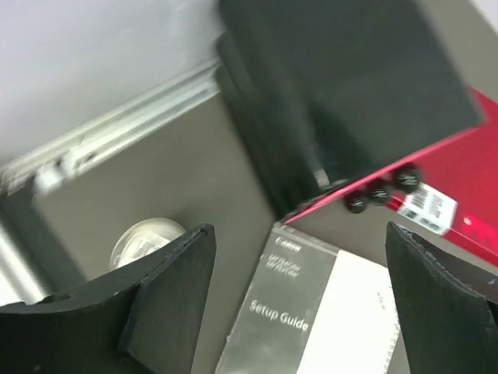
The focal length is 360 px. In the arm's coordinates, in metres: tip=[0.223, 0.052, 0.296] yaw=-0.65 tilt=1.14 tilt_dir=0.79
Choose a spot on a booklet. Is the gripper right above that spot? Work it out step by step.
Booklet: at (313, 337)
Spot straight below the gripper: (234, 261)
Error right in the image ≈ 0.092 m
Error up in the image ≈ -0.085 m
Image right, in the arm's axes = (cos(yaw), sin(yaw)) = (cos(-0.65), sin(-0.65)) = (0.796, -0.605)
Image up, in the arm's axes = (-sin(yaw), cos(yaw)) = (0.605, 0.796)
Move = error right × image right + error up × image up = 0.092 × (0.796, -0.605) + (-0.085) × (0.605, 0.796) = (0.022, -0.123) m
New position = tip + move = (0.223, 0.052) + (0.022, -0.123) = (0.245, -0.071) m
Length of the move = √(0.022² + (-0.123)²) = 0.125 m
Lined up (within 0.02 m)? 0.125 ≥ 0.02, so no
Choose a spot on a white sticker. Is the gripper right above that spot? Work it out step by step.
White sticker: at (429, 208)
Spot straight below the gripper: (234, 261)
Error right in the image ≈ 0.254 m
Error up in the image ≈ 0.072 m
Image right, in the arm's axes = (cos(yaw), sin(yaw)) = (cos(-0.65), sin(-0.65)) = (0.796, -0.605)
Image up, in the arm's axes = (-sin(yaw), cos(yaw)) = (0.605, 0.796)
Move = error right × image right + error up × image up = 0.254 × (0.796, -0.605) + 0.072 × (0.605, 0.796) = (0.246, -0.096) m
New position = tip + move = (0.223, 0.052) + (0.246, -0.096) = (0.469, -0.044) m
Length of the move = √(0.246² + (-0.096)²) = 0.264 m
Lined up (within 0.02 m)? 0.264 ≥ 0.02, so no
